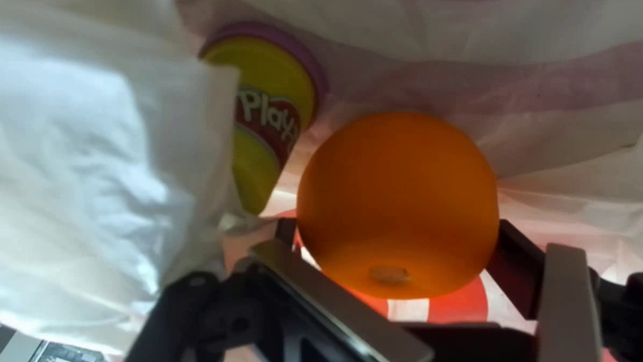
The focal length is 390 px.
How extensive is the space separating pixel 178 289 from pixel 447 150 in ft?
0.29

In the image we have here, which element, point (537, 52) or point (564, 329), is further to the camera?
point (537, 52)

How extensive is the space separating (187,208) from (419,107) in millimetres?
90

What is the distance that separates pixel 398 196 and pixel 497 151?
5.5 cm

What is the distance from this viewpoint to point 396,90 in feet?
0.46

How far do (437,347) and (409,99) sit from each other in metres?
0.09

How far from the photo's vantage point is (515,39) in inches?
4.59

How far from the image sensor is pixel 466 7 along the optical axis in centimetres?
11.4

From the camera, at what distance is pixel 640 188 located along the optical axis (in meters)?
0.15

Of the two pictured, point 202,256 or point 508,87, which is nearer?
point 202,256

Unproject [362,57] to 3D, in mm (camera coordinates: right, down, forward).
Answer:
(14, -42, 134)

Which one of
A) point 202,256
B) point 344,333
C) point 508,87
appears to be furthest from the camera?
point 508,87

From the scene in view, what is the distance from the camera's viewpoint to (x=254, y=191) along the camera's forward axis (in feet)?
0.39

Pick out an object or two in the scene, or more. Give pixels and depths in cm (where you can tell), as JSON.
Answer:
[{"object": "yellow container", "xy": [276, 107], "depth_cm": 12.3}, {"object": "crinkly plastic bag", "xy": [109, 144]}, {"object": "orange fruit", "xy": [395, 194], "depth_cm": 12.1}]

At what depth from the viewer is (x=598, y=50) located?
11.3 centimetres

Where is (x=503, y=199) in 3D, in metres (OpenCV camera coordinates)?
(0.080, 0.008, 0.173)

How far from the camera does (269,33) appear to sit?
131mm

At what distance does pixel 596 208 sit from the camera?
161 mm
